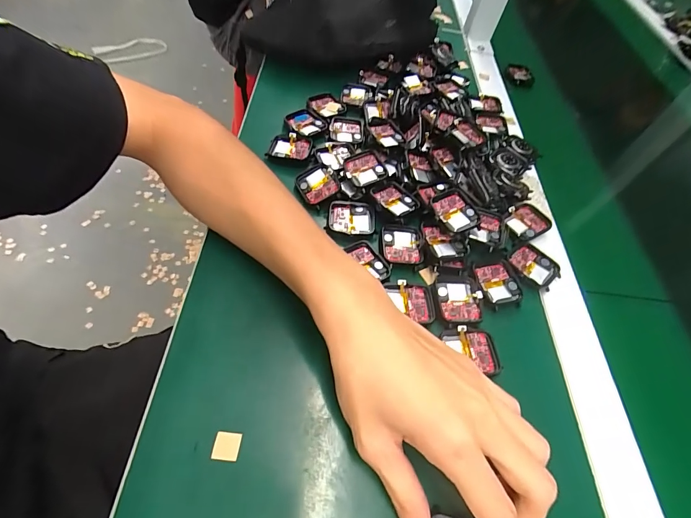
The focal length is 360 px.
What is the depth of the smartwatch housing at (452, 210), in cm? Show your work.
Opposite edges: (440, 193), (468, 230)
Physical size ≈ 4.3 cm
Size in pixels = √((468 - 440)² + (230 - 193)²) = 46 px
Distance = focal length · physical size / size in pixels = 360 · 4.3 / 46 = 33.7 cm
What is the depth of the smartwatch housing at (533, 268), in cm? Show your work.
Opposite edges: (512, 251), (553, 280)
Physical size ≈ 4.6 cm
Size in pixels = √((553 - 512)² + (280 - 251)²) = 50 px
Distance = focal length · physical size / size in pixels = 360 · 4.6 / 50 = 33.1 cm
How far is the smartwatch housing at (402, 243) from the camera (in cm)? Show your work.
Opposite edges: (380, 244), (422, 244)
Physical size ≈ 3.7 cm
Size in pixels = 422 - 380 = 42 px
Distance = focal length · physical size / size in pixels = 360 · 3.7 / 42 = 31.7 cm
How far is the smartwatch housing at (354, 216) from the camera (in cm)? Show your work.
Opposite edges: (327, 218), (374, 218)
Physical size ≈ 4.4 cm
Size in pixels = 374 - 327 = 47 px
Distance = focal length · physical size / size in pixels = 360 · 4.4 / 47 = 33.7 cm
